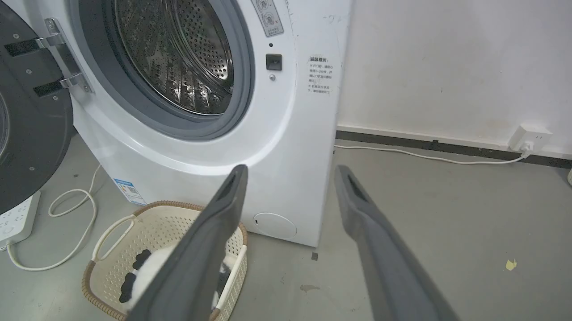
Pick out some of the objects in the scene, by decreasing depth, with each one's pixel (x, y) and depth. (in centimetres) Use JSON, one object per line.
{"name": "white power cord", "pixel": [526, 149], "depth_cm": 73.1}
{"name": "beige laundry basket", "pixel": [153, 227], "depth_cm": 55.6}
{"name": "white washing machine", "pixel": [169, 96], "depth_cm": 53.3}

